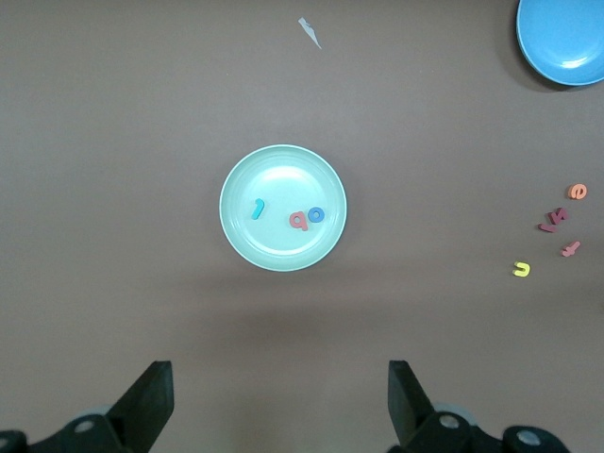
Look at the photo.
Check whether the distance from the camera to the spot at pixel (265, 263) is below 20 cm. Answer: Nope
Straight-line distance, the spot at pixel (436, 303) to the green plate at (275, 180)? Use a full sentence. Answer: The direct distance between the spot at pixel (436, 303) and the green plate at (275, 180) works out to 34.2 cm.
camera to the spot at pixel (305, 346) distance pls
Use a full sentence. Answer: The estimated depth of the spot at pixel (305, 346) from the camera is 62.6 cm.
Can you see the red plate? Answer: Nope
